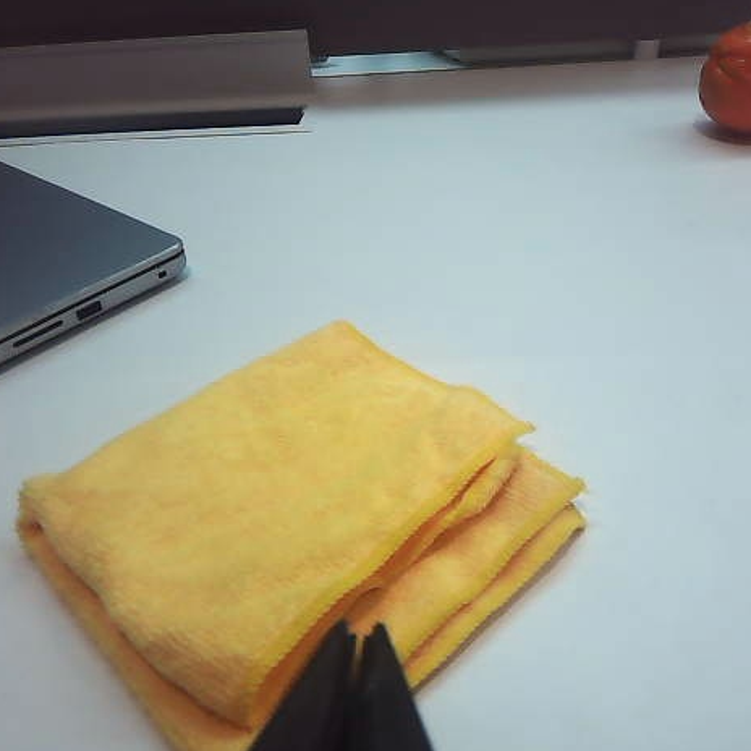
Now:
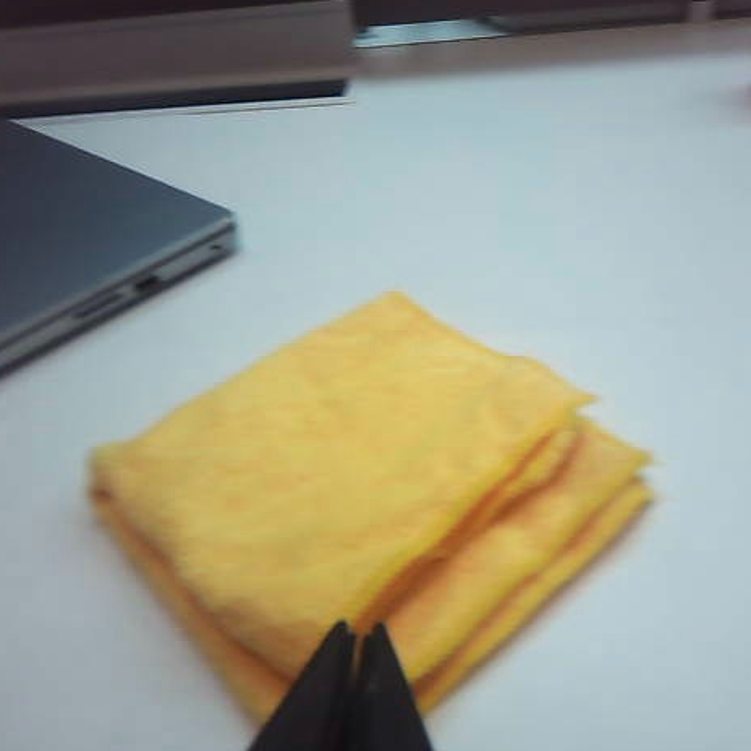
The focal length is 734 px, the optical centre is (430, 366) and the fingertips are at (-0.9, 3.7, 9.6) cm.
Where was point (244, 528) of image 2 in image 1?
[178, 562]
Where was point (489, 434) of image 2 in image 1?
[429, 463]
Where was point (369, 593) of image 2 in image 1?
[302, 626]
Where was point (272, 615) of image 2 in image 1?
[203, 651]
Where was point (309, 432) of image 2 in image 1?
[249, 463]
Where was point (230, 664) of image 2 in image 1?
[158, 701]
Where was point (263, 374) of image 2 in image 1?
[204, 404]
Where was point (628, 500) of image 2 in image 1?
[561, 528]
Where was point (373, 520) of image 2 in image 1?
[309, 552]
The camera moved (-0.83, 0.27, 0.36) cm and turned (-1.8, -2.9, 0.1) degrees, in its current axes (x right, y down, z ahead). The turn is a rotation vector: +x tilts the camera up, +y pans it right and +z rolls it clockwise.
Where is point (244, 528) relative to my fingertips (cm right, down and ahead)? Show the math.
Match in image 1: (178, 562)
Lens distortion: small
Corrected for the turn = (178, 562) rotated by (1.8, 2.9, -0.1) degrees = (221, 535)
Parallax in x = 221 - 244 = -23 px
Pixels from centre = 221 - 430 = -209 px
Depth = (focal length * move right - pixels from centre * move ahead) / parallax = (734 * (-0.83) - (-209) * 0.36) / (-23) = (-609.22 - (-75.24)) / (-23) = -533.98 / (-23) = 23.2 cm
Right of the camera = (x - centre x) * depth / focal length = (244 - 430) * 23.2 / 734 = -5.9 cm
Down from the camera = (y - centre y) * depth / focal length = (528 - 366) * 23.2 / 734 = 5.1 cm
From the fingertips = (right, down, depth) - fingertips = (-5.9, 5.1, 23.2) - (-0.9, 3.7, 9.6) = (-5.0, 1.4, 13.6) cm
Between the fingers? no
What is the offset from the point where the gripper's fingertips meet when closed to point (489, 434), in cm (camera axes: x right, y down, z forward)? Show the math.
Match in image 1: (429, 463)
Lens distortion: small
Corrected for the turn = (429, 463) rotated by (1.8, 2.9, -0.1) degrees = (466, 440)
Parallax in x = 466 - 489 = -23 px
Pixels from centre = 466 - 430 = 36 px
Depth = (focal length * move right - pixels from centre * move ahead) / parallax = (734 * (-0.83) - 36 * 0.36) / (-23) = (-609.22 - 12.96) / (-23) = -622.18 / (-23) = 27.1 cm
Right of the camera = (x - centre x) * depth / focal length = (489 - 430) * 27.1 / 734 = 2.2 cm
Down from the camera = (y - centre y) * depth / focal length = (434 - 366) * 27.1 / 734 = 2.5 cm
From the fingertips = (right, down, depth) - fingertips = (2.2, 2.5, 27.1) - (-0.9, 3.7, 9.6) = (3.1, -1.2, 17.5) cm
Between the fingers? no
